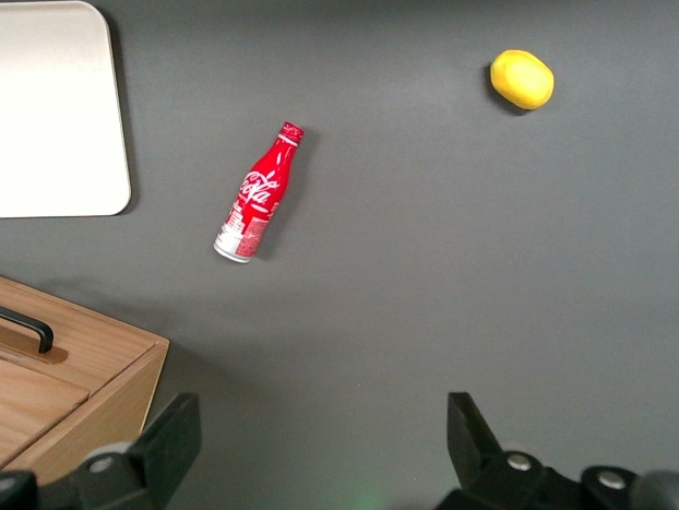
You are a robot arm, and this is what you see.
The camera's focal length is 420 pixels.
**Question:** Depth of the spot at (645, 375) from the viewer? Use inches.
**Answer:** 23.8 in

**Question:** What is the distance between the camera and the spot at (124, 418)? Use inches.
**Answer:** 21.7 in

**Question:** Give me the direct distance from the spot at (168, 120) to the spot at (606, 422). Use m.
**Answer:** 0.767 m

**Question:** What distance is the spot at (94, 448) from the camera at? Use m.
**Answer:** 0.483 m

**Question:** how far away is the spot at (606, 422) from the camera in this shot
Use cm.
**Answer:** 62.4 cm

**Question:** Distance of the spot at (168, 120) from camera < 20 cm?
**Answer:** No

